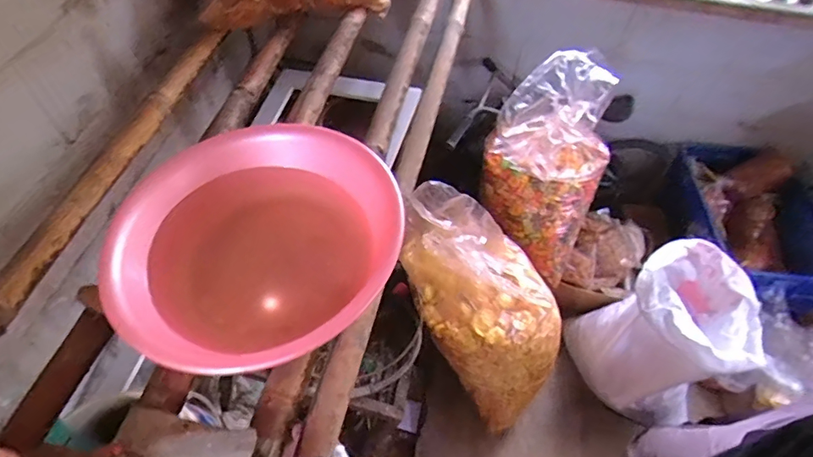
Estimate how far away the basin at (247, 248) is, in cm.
73.3
